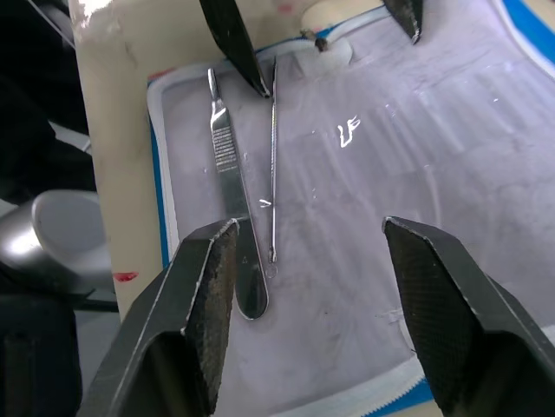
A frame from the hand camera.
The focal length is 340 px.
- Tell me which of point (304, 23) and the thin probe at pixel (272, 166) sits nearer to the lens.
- The thin probe at pixel (272, 166) is closer to the camera.
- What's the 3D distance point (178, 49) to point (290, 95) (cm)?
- Just about 7.6 centimetres.
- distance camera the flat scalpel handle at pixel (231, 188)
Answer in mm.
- Somewhere near 129 millimetres.
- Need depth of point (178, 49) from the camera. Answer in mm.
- 179 millimetres.
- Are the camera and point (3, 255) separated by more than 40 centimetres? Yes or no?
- no
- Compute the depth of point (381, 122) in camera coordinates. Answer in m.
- Its depth is about 0.133 metres.
